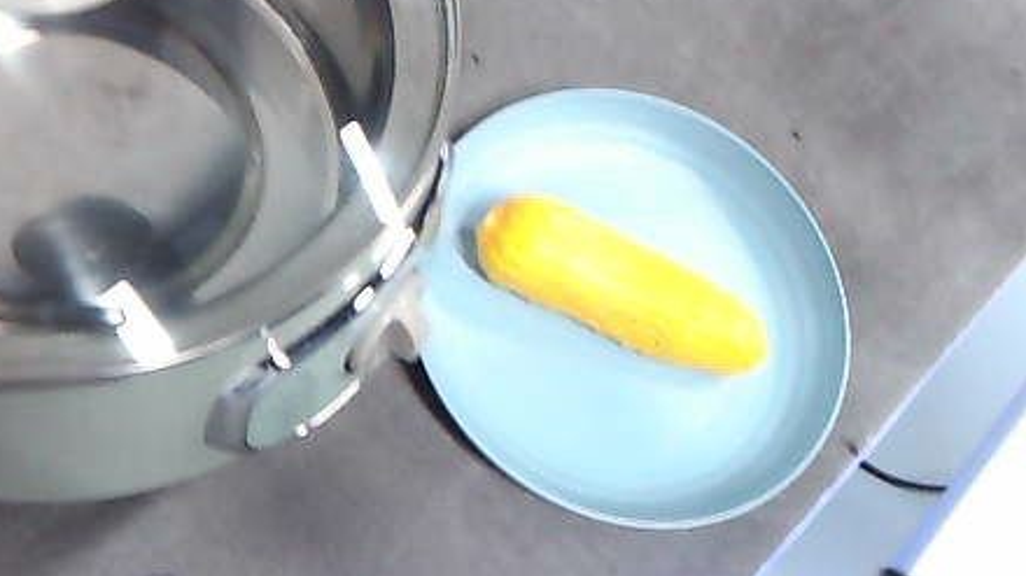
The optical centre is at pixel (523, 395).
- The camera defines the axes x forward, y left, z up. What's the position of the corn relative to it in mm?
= 428, -40, 44
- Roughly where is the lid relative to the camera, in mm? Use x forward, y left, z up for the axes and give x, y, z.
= 381, 147, 91
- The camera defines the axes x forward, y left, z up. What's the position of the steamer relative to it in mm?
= 281, 133, -9
